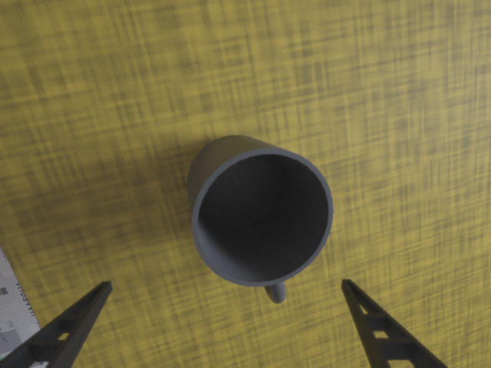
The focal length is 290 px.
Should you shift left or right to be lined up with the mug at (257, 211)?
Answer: right
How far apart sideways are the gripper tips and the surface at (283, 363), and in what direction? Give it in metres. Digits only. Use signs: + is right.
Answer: 0.047
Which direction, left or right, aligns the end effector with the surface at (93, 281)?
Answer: left
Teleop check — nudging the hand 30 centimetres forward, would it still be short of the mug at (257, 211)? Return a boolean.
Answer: false
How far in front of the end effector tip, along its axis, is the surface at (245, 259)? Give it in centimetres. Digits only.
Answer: 6.1
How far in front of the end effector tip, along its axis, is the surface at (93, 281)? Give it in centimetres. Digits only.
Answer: 8.8
